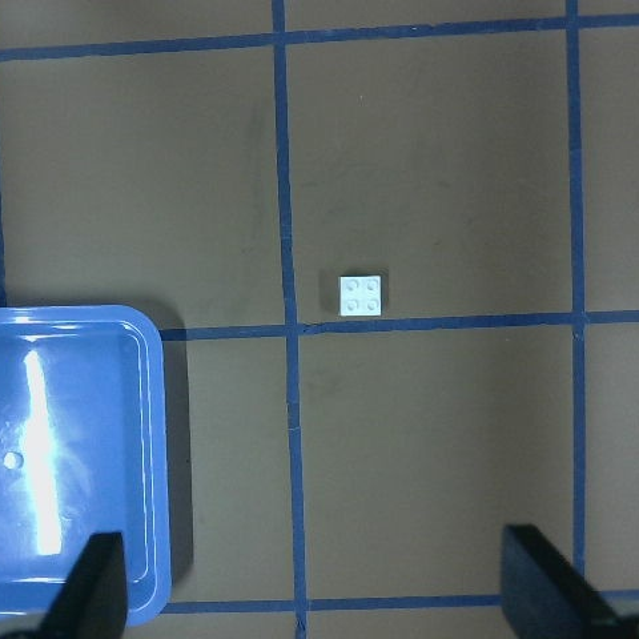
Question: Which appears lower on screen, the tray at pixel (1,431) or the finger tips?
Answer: the finger tips

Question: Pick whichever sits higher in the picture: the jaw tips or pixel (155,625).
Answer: the jaw tips

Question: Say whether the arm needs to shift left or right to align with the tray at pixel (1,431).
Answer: left

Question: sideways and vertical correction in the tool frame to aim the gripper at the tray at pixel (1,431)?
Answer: 23.8 cm left, 8.0 cm down

